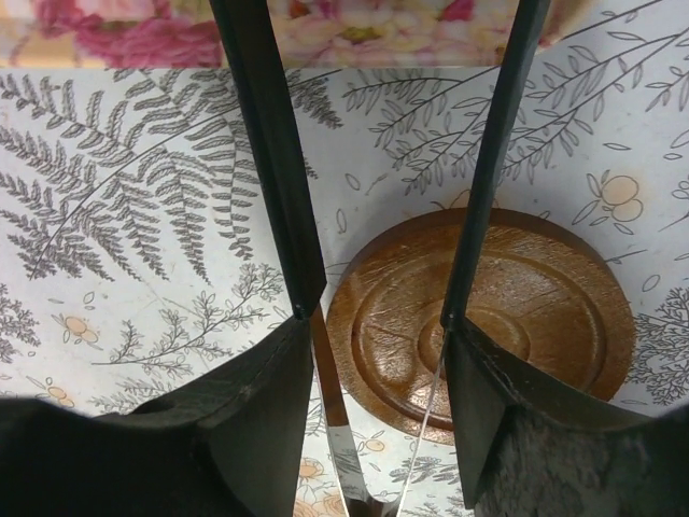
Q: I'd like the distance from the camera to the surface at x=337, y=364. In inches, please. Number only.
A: 7.2
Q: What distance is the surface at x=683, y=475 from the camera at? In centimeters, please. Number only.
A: 3.3
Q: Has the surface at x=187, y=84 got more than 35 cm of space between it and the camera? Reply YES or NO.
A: NO
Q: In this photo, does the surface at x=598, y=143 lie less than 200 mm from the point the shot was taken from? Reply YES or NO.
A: YES
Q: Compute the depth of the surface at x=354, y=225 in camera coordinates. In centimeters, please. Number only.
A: 15.9
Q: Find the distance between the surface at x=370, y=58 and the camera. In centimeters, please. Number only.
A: 11.1
